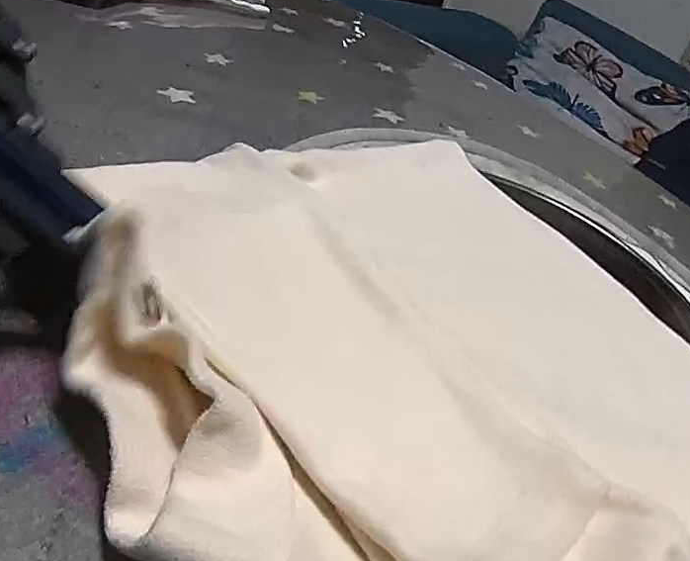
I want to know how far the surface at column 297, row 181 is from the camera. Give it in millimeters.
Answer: 338
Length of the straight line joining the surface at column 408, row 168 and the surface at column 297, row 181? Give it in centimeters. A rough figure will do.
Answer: 11
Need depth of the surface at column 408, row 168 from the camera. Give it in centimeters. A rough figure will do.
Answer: 43
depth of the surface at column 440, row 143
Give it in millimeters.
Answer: 474
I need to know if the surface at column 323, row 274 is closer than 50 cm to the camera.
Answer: yep
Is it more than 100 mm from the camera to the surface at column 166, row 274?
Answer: yep
